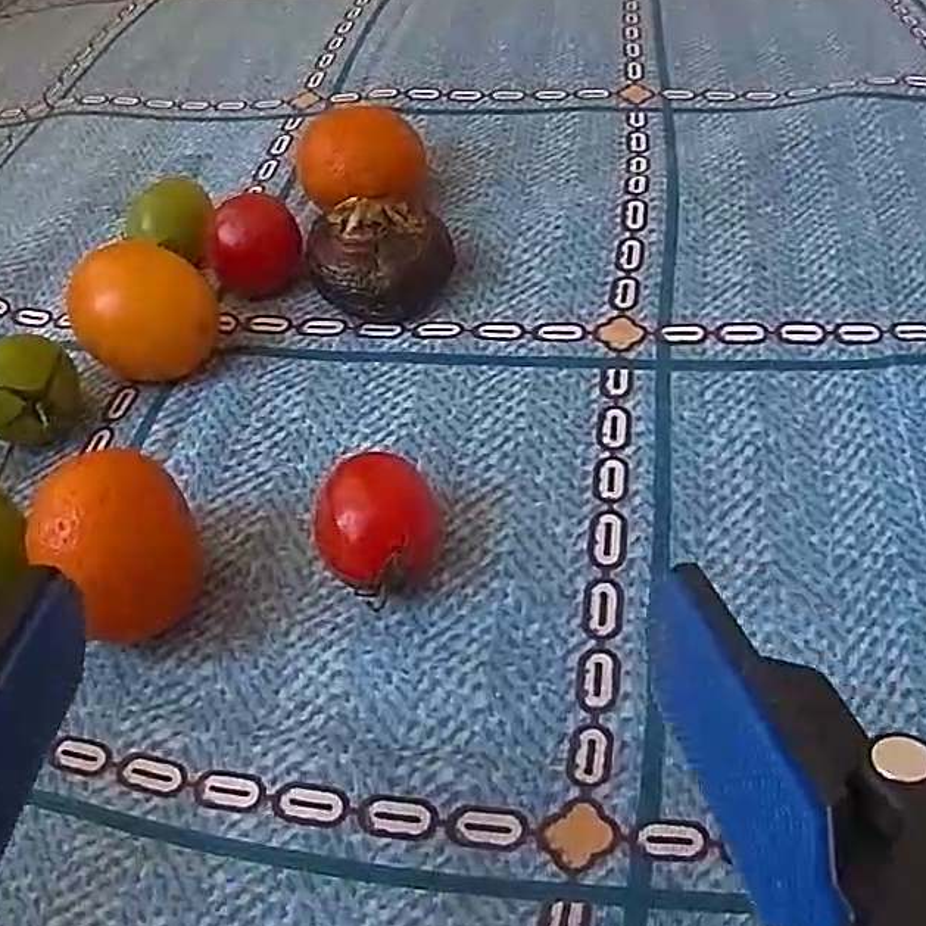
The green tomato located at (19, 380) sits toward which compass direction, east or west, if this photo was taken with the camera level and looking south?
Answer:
East.
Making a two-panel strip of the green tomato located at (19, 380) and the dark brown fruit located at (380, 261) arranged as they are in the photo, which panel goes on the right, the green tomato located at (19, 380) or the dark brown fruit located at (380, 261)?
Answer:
The dark brown fruit.
